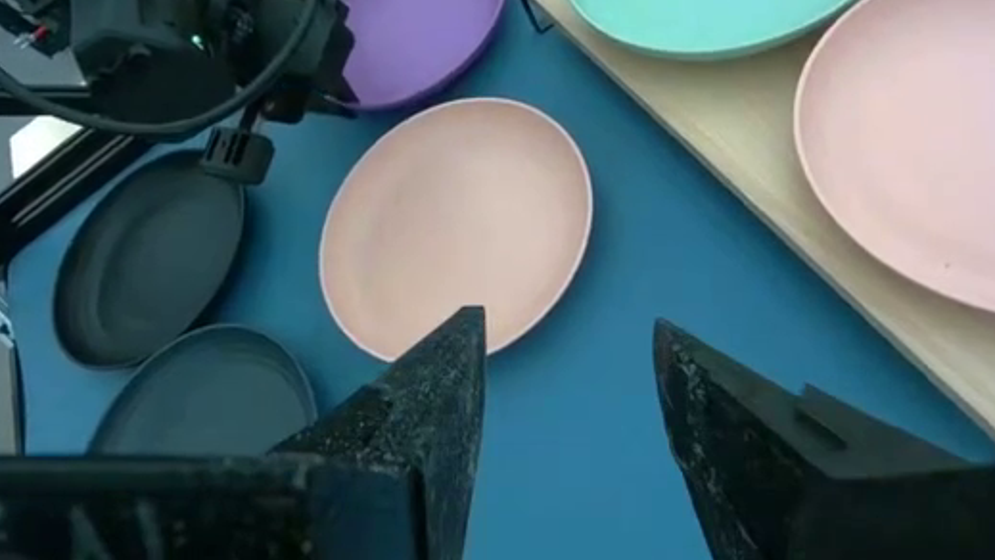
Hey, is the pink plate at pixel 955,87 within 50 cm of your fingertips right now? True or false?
true
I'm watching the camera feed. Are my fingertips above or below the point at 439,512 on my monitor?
above
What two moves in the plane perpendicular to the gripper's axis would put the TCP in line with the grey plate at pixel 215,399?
left: 20.8 cm, down: 21.1 cm
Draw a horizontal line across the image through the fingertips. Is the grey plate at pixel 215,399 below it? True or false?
true
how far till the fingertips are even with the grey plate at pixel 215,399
approximately 26.1 cm
